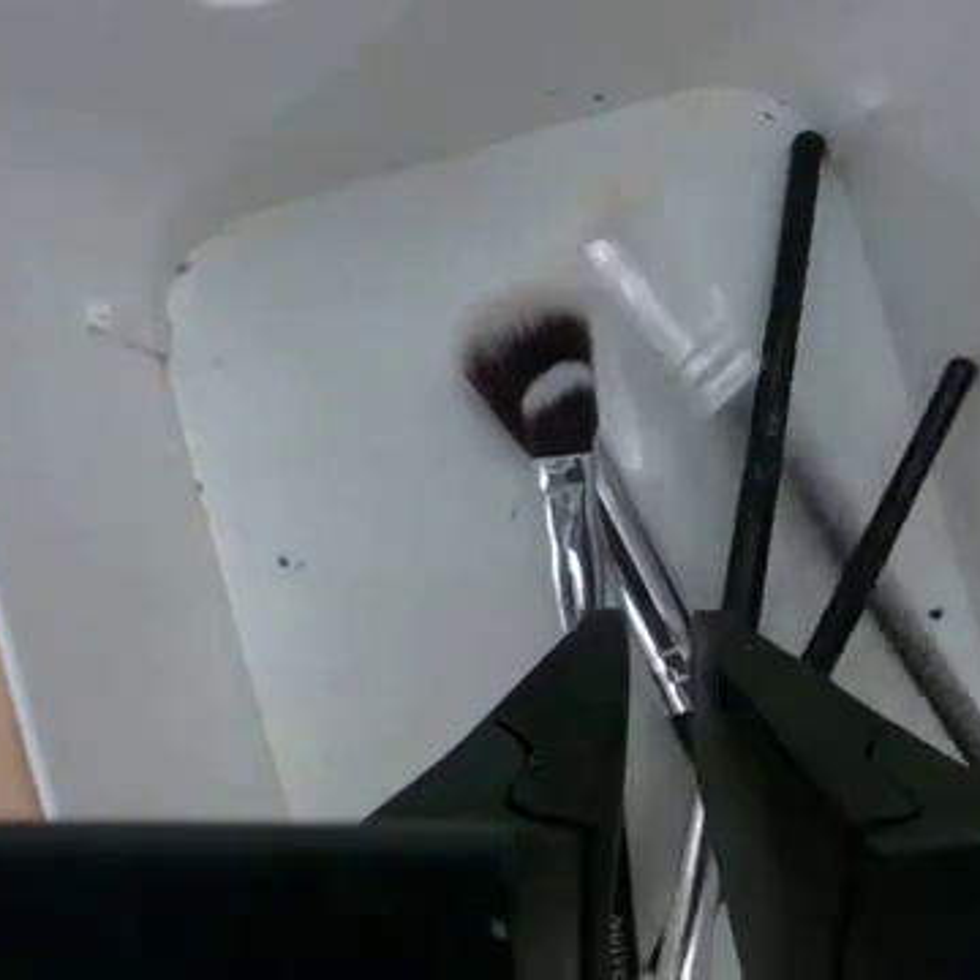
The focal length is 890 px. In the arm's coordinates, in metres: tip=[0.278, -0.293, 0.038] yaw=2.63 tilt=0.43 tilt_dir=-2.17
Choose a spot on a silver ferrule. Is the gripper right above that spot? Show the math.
Silver ferrule: pixel (573, 518)
Spot straight below the gripper: (629, 616)
Error right in the image ≈ -0.011 m
Error up in the image ≈ 0.017 m
Image right, in the arm's axes = (cos(yaw), sin(yaw)) = (cos(2.63), sin(2.63)) = (-0.872, 0.490)
Image up, in the arm's axes = (-sin(yaw), cos(yaw)) = (-0.490, -0.872)
Move = error right · image right + error up · image up = -0.011 · (-0.872, 0.490) + 0.017 · (-0.490, -0.872) = (0.001, -0.020) m
New position = tip + move = (0.278, -0.293) + (0.001, -0.020) = (0.279, -0.313) m
Length of the move = √(0.001² + (-0.020)²) = 0.02002 m
Lined up (within 0.02 m)? 0.02002 ≥ 0.02, so no
